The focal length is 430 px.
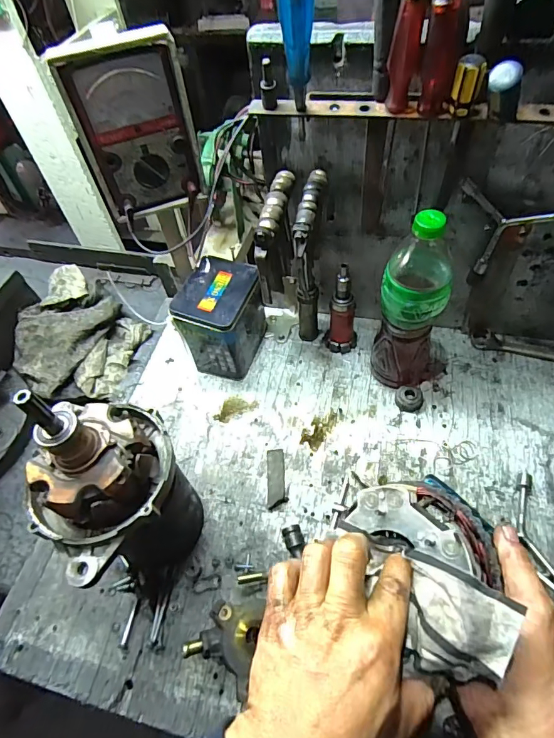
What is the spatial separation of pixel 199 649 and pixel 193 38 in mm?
2860

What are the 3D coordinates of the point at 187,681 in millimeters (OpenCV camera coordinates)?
(-96, 333, 456)

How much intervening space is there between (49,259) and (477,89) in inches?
33.94

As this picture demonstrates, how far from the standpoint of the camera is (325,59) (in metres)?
0.424

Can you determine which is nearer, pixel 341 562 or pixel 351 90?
pixel 341 562

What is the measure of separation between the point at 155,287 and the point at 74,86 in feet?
1.476

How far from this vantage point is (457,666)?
277mm

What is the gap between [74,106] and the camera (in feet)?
1.436

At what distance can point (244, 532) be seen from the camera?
53.8cm

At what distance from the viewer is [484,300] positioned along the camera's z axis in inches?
24.18

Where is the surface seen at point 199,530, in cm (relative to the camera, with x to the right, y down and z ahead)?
(-9.8, 20.5, 54.3)

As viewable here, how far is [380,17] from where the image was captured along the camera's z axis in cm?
36.9

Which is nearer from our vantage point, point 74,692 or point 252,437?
point 74,692

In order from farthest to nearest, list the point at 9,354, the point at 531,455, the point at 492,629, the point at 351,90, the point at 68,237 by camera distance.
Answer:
the point at 68,237 > the point at 9,354 > the point at 531,455 > the point at 351,90 > the point at 492,629

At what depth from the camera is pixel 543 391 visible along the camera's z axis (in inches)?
24.13

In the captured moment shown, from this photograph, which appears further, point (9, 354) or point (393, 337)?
point (9, 354)

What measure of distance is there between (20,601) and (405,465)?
1.666 ft

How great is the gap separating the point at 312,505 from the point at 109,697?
0.298m

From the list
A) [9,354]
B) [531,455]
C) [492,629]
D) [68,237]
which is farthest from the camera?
[68,237]

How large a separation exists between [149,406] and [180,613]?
0.963 ft

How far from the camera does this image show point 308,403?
25.08 inches

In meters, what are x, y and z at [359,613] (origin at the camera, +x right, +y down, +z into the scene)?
(0.051, 0.151, 0.265)

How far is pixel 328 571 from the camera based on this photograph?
281 mm
